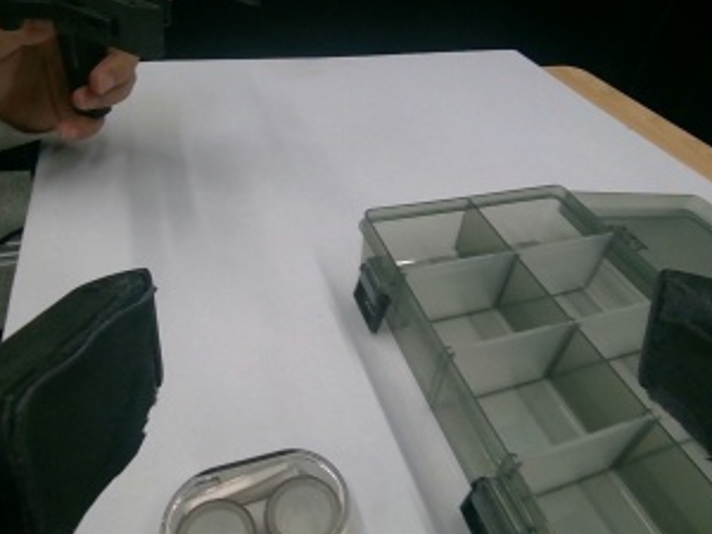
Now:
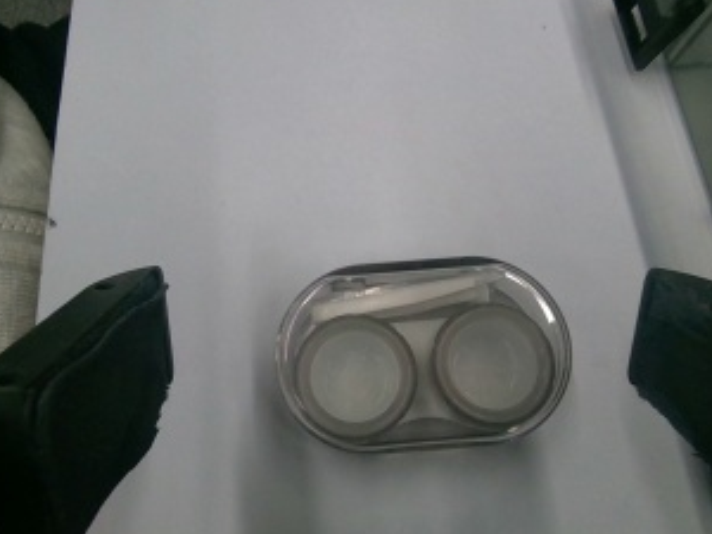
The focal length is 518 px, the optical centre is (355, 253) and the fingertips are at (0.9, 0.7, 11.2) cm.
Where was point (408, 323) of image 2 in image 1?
[251, 502]
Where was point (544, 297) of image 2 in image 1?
[330, 467]
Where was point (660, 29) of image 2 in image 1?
[376, 311]
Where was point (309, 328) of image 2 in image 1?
[183, 514]
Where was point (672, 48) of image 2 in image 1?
[388, 319]
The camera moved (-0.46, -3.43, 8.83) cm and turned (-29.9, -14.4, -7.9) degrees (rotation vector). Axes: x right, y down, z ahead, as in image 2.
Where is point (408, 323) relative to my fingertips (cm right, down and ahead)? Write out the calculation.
In image 1: (251, 502)
Lens distortion: small
With the camera's turn undone = (251, 502) rotated by (29.9, 14.4, 7.9) degrees = (377, 206)
Disparity in y = 206 - 323 = -117 px
Pixels from centre = 206 - 253 = -47 px
Depth = (focal length * move down - pixels from centre * move ahead) / disparity = (518 * (-3.43) - (-47) * 8.83) / (-117) = (-1776.74 - (-415.01)) / (-117) = -1361.73 / (-117) = 11.6 cm
Right of the camera = (x - centre x) * depth / focal length = (408 - 355) * 11.6 / 518 = 1.2 cm
Down from the camera = (y - centre y) * depth / focal length = (323 - 253) * 11.6 / 518 = 1.6 cm
Offset = (right, down, depth) - fingertips = (1.2, 1.6, 11.6) - (0.9, 0.7, 11.2) = (0.3, 0.9, 0.4) cm
Between the fingers? yes
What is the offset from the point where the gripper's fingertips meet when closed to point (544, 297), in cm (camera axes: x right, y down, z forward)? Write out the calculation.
In image 1: (330, 467)
Lens distortion: small
With the camera's turn undone = (330, 467) rotated by (29.9, 14.4, 7.9) degrees = (452, 190)
Disparity in y = 190 - 297 = -107 px
Pixels from centre = 190 - 253 = -63 px
Depth = (focal length * move down - pixels from centre * move ahead) / disparity = (518 * (-3.43) - (-63) * 8.83) / (-107) = (-1776.74 - (-556.29)) / (-107) = -1220.45 / (-107) = 11.4 cm
Right of the camera = (x - centre x) * depth / focal length = (544 - 355) * 11.4 / 518 = 4.2 cm
Down from the camera = (y - centre y) * depth / focal length = (297 - 253) * 11.4 / 518 = 1.0 cm
Offset = (right, down, depth) - fingertips = (4.2, 1.0, 11.4) - (0.9, 0.7, 11.2) = (3.3, 0.3, 0.2) cm
Between the fingers? maybe
